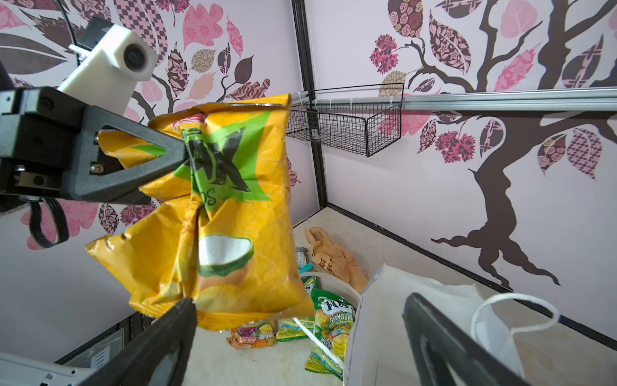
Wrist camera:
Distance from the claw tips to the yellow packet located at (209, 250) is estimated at 6.0 centimetres.
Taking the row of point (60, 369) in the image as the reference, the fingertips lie above it.
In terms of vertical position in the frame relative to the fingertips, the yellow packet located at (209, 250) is further up.
